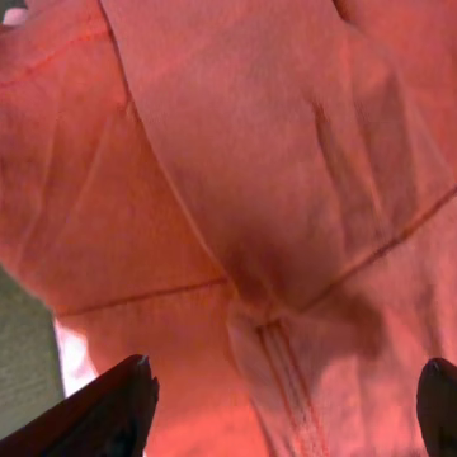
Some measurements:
1. Along the approach vector, what's the offset from the TCP to the cloth at (279, 205)?
4 centimetres
2. To point the jaws dead-on at the cloth at (279, 205), how much should they move horizontally and vertically in the gripper's own frame?
left by 0 centimetres, up by 3 centimetres
